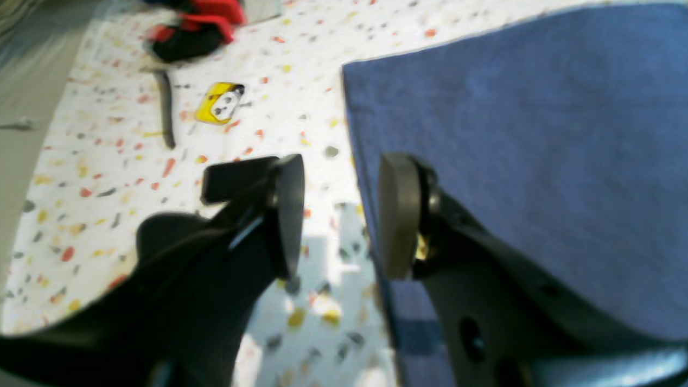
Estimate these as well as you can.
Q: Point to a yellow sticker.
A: (x=221, y=102)
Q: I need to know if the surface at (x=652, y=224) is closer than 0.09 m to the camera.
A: no
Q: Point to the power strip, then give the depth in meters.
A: I'd need a view that shows the power strip, and this one doesn't.
